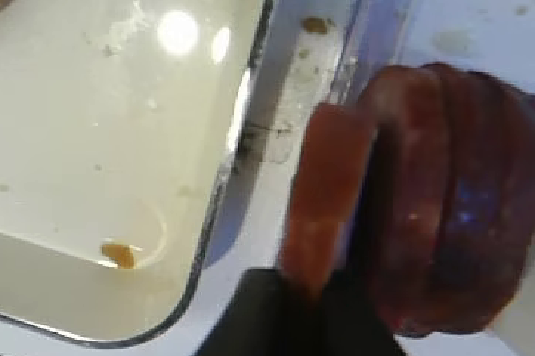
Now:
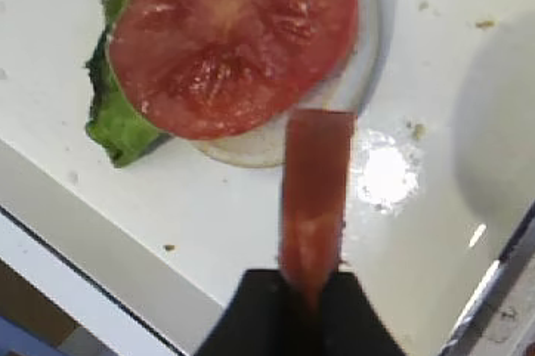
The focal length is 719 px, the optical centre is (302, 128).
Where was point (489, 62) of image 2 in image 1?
out of view
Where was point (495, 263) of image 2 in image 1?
[246, 74]
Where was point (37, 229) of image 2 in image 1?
out of view
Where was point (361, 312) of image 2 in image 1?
on the gripper
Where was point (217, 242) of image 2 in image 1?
out of view
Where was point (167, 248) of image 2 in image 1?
out of view
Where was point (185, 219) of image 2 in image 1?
out of view
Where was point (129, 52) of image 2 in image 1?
out of view
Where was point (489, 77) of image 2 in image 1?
out of view
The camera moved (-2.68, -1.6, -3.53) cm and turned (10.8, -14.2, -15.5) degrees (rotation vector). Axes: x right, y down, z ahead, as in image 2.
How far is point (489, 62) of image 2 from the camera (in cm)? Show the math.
In image 1: out of view, so can't triangulate
Depth ≈ 22.2 cm
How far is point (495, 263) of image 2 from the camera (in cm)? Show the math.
In image 1: (246, 74)
Lens distortion: small
Corrected for the turn = (246, 74) rotated by (-10.8, 14.2, 15.5) degrees = (422, 220)
Parallax in x = 422 - 495 = -73 px
Pixels from centre = 422 - 302 = 120 px
Depth = (focal length × move right - pixels from centre × move ahead) / parallax = (719 × (-2.68) - 120 × (-3.53)) / (-73) = (-1926.92 - (-423.6)) / (-73) = -1503.32 / (-73) = 20.6 cm
